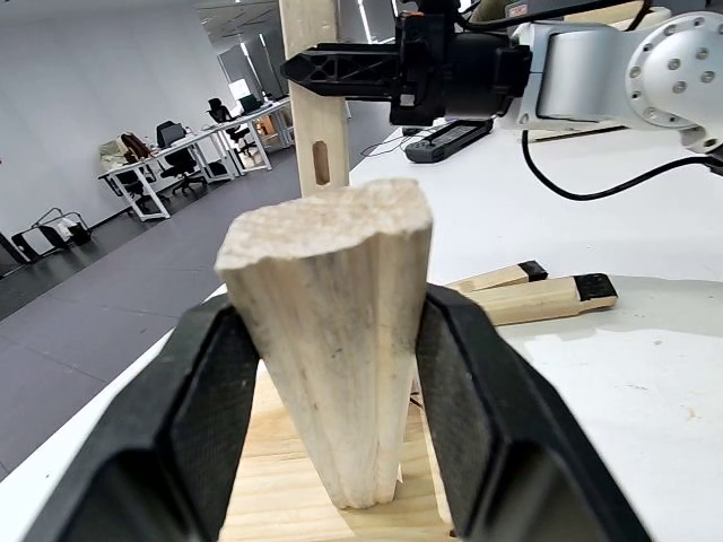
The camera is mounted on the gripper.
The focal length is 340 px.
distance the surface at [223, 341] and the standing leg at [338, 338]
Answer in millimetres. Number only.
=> 27
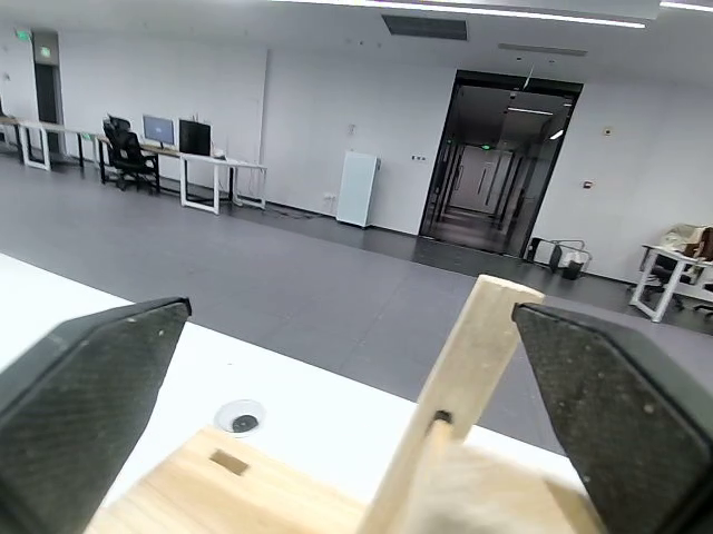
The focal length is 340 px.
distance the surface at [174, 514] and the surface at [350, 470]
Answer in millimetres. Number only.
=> 159
